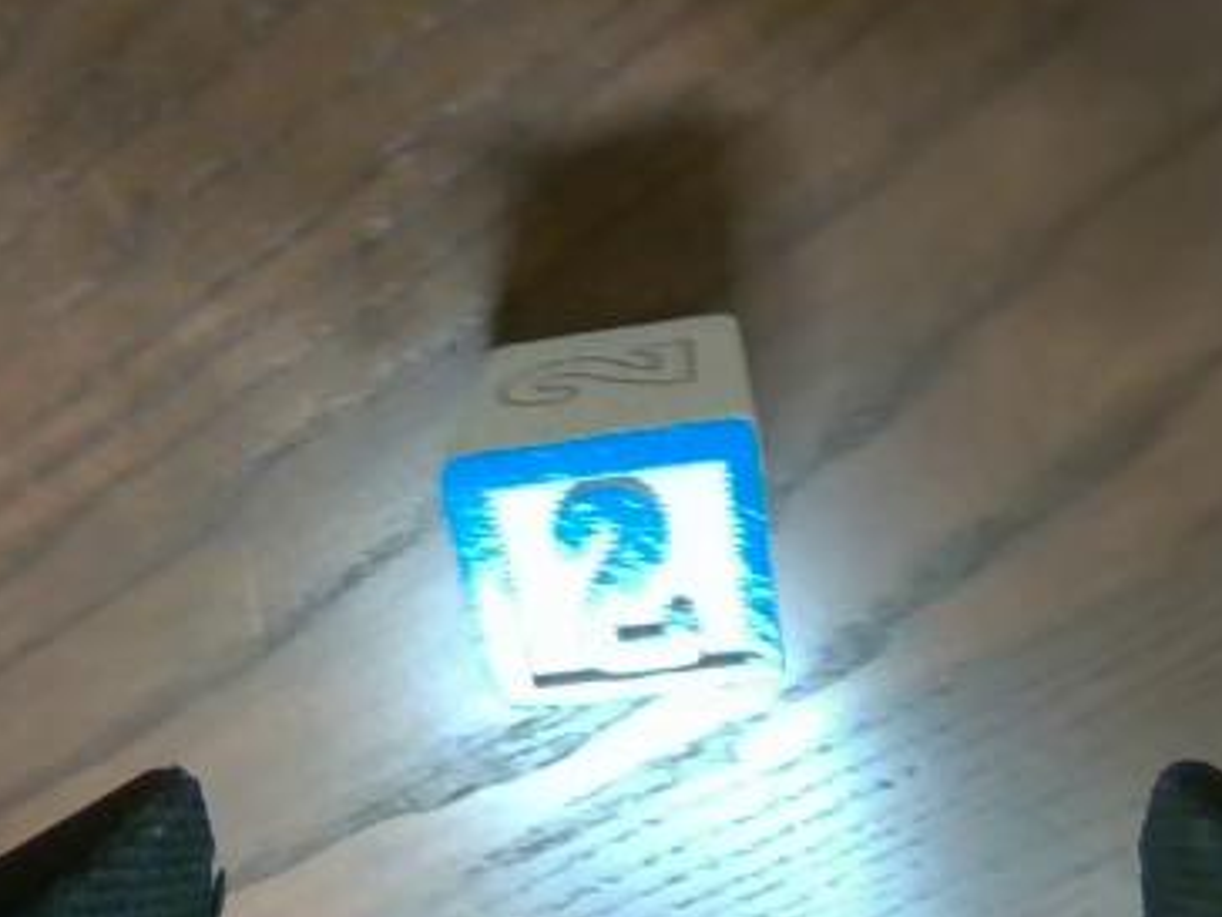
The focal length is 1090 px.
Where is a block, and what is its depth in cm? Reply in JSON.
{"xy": [599, 485], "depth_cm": 9.9}
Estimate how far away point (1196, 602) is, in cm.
13.9
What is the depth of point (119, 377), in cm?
12.8
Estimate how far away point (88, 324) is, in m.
0.125
